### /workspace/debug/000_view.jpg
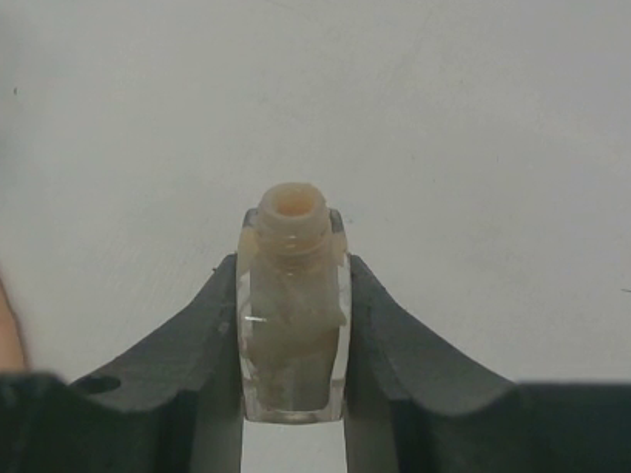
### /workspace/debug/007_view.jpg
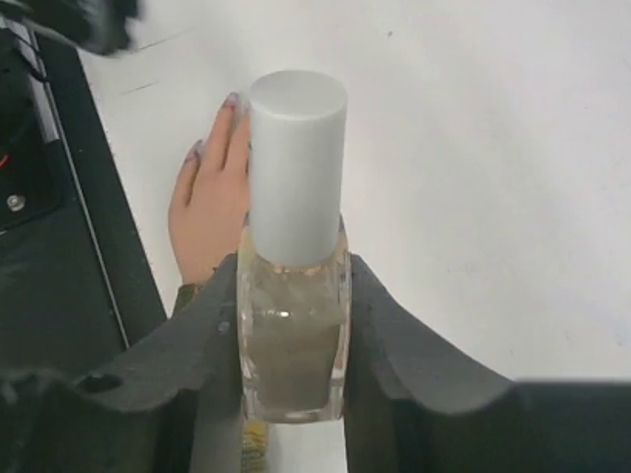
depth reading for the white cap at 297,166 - 0.099m
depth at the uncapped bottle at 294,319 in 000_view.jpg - 0.108m
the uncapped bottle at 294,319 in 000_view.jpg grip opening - 0.021m
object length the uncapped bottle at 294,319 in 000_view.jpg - 0.046m
